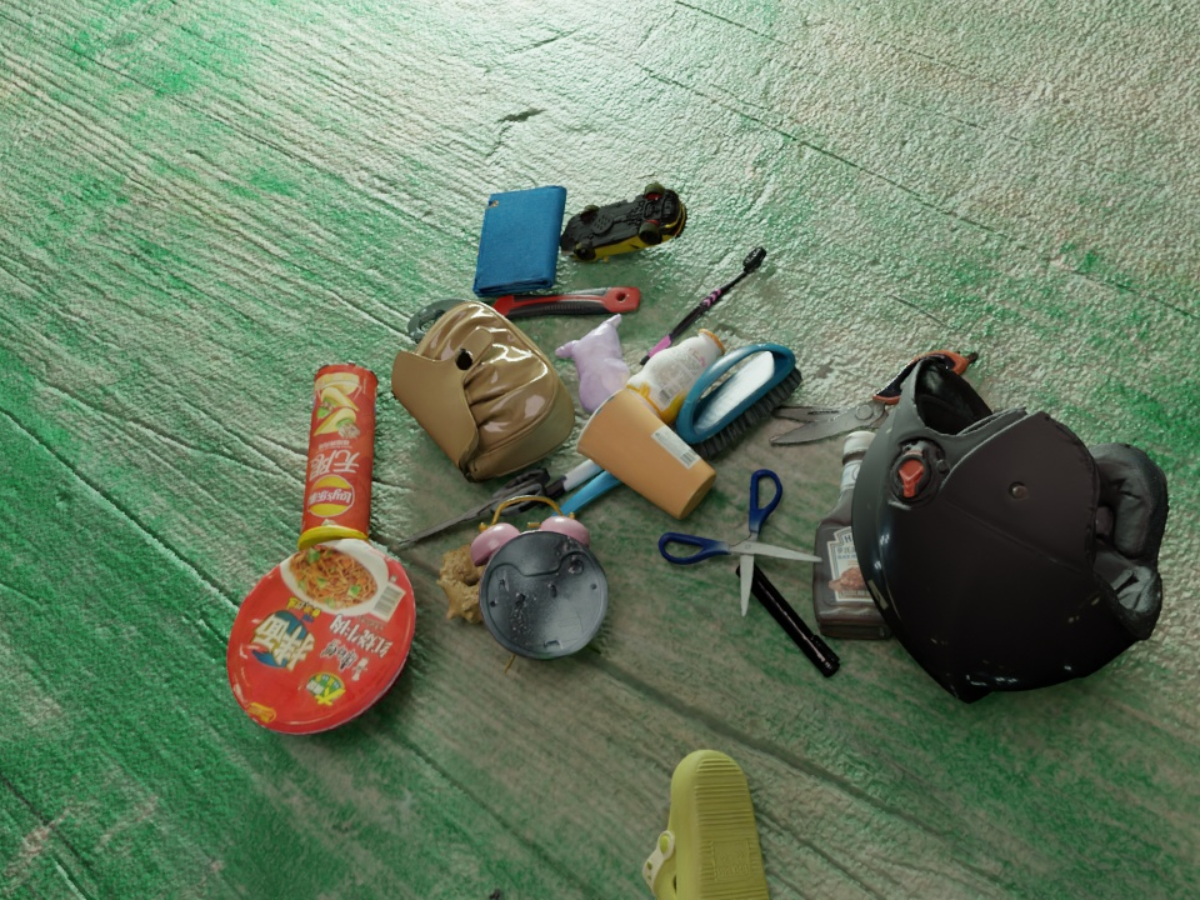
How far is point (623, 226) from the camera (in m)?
1.27
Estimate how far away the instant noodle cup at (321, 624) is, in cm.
109.9
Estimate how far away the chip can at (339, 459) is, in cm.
120.6
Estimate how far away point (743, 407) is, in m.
1.10
